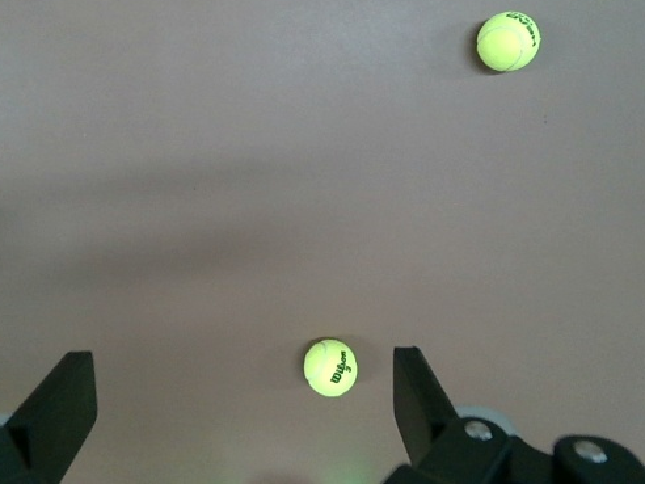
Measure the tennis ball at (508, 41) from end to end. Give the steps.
True size: about 6.6 cm
Endpoints: (477, 41), (539, 41)
Apparent size = 539 - 477 = 62 px
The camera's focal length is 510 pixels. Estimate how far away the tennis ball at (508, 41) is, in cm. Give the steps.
Depth = focal length * true size / apparent size = 510 * 6.6 / 62 = 54.3 cm
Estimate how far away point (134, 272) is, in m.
0.670
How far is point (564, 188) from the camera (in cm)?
64.2
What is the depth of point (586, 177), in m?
0.640
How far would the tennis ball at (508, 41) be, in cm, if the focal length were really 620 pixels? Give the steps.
Depth = focal length * true size / apparent size = 620 * 6.6 / 62 = 66.0 cm
